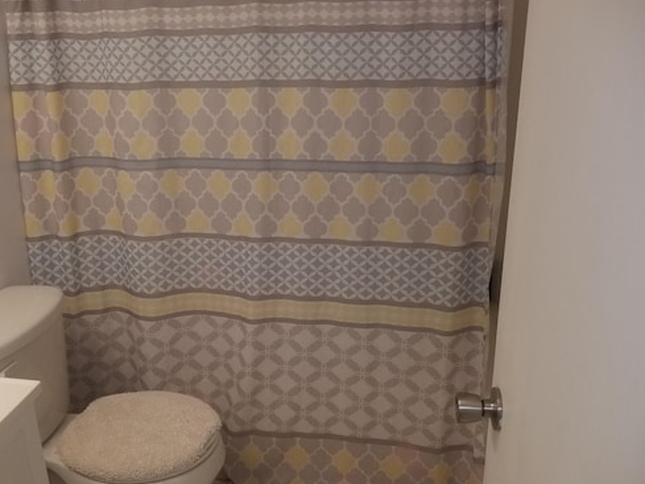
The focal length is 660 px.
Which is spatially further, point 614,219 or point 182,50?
point 182,50

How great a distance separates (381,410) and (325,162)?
0.81 meters

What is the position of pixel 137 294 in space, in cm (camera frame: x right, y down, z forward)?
(-61, 17, 213)

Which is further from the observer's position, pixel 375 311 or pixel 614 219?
pixel 375 311

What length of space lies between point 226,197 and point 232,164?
0.34 ft

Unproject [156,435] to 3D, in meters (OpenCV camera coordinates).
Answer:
(-0.45, 0.53, 1.76)

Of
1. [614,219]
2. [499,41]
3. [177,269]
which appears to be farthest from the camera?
[177,269]

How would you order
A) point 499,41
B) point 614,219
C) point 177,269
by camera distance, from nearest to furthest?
point 614,219, point 499,41, point 177,269

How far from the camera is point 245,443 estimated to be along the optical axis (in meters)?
2.21

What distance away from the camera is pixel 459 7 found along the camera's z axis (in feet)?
5.82

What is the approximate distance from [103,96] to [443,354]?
4.27 feet

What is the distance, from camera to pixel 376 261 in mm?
1986

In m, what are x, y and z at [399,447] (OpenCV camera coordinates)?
(0.25, 0.67, 2.15)

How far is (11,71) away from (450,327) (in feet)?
5.04

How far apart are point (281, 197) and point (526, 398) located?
4.05 feet

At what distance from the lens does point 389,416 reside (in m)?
2.11

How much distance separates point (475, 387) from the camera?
205cm

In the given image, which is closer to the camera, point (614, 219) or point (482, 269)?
point (614, 219)

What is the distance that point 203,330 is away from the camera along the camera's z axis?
2.14 meters

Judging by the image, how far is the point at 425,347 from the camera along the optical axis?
80.1 inches

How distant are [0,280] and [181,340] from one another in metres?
0.59

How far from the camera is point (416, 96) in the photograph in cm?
185

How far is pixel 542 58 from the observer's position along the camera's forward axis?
2.67ft
